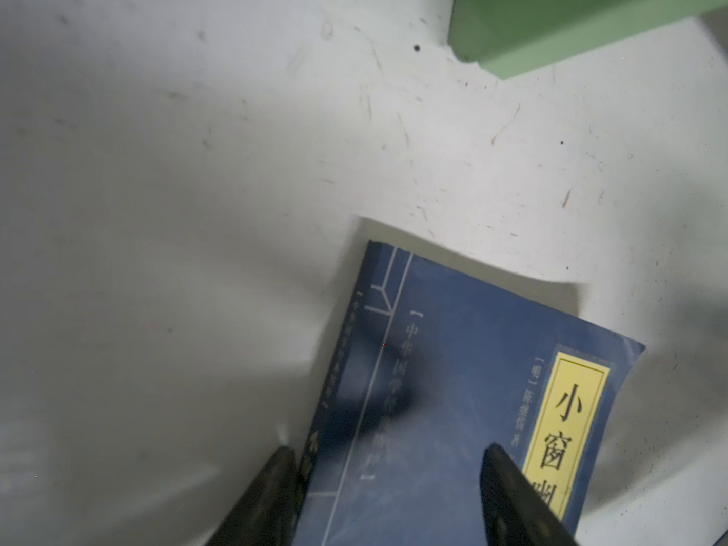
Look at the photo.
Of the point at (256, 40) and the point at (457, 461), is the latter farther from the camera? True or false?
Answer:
true
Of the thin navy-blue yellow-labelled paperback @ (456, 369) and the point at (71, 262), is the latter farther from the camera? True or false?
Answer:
false
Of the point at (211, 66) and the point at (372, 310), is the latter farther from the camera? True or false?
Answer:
true
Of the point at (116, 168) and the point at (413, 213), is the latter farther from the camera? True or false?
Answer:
true
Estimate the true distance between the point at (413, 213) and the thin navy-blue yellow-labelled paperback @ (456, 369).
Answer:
It comes to 4.8 centimeters.
